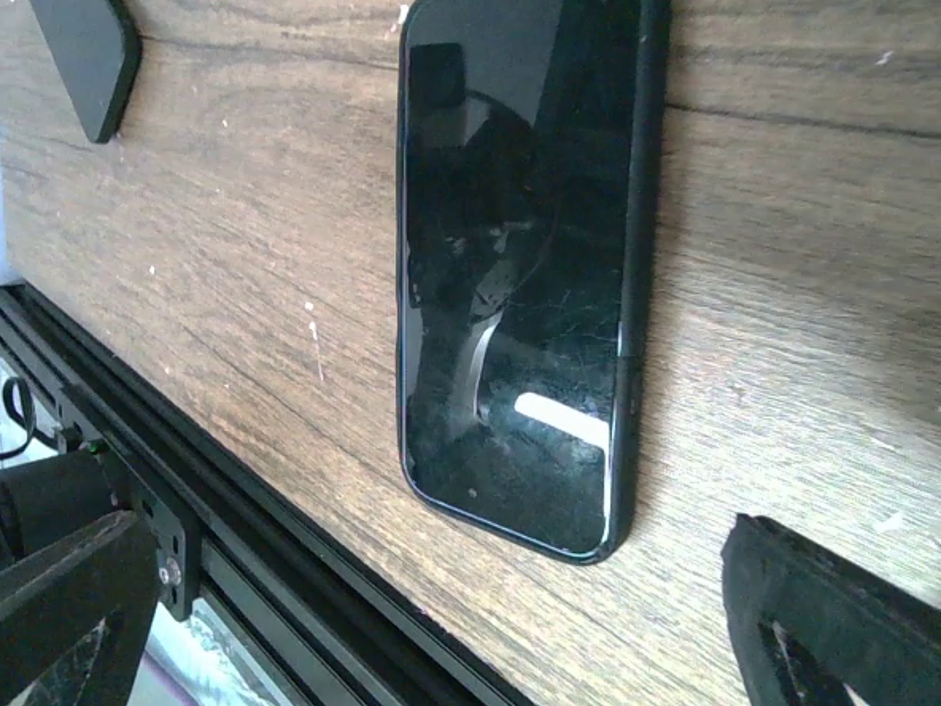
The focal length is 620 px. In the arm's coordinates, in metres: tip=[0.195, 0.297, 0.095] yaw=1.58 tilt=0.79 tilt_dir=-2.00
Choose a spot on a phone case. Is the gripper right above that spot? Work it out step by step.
Phone case: pixel (657, 3)
Spot straight below the gripper: (659, 437)
Gap right in the image ≈ 0.000 m
Gap up in the image ≈ 0.098 m
Image right, in the arm's axes = (cos(yaw), sin(yaw)) = (cos(1.58), sin(1.58)) = (-0.009, 1.000)
Image up, in the arm's axes = (-sin(yaw), cos(yaw)) = (-1.000, -0.009)
Move = gap right · image right + gap up · image up = 0.000 · (-0.009, 1.000) + 0.098 · (-1.000, -0.009) = (-0.098, -0.001) m
Target = tip + move = (0.195, 0.297) + (-0.098, -0.001) = (0.097, 0.296) m
Length of the move = √((-0.098)² + (-0.001)²) = 0.098 m
Lined up (within 0.02 m)? 0.098 ≥ 0.02, so no
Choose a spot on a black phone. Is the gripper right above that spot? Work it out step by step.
Black phone: pixel (533, 54)
Spot straight below the gripper: (659, 437)
Gap right in the image ≈ -0.029 m
Gap up in the image ≈ 0.092 m
Image right, in the arm's axes = (cos(yaw), sin(yaw)) = (cos(1.58), sin(1.58)) = (-0.009, 1.000)
Image up, in the arm's axes = (-sin(yaw), cos(yaw)) = (-1.000, -0.009)
Move = gap right · image right + gap up · image up = -0.029 · (-0.009, 1.000) + 0.092 · (-1.000, -0.009) = (-0.092, -0.030) m
Target = tip + move = (0.195, 0.297) + (-0.092, -0.030) = (0.103, 0.267) m
Length of the move = √((-0.092)² + (-0.030)²) = 0.097 m
Lined up (within 0.02 m)? 0.097 ≥ 0.02, so no
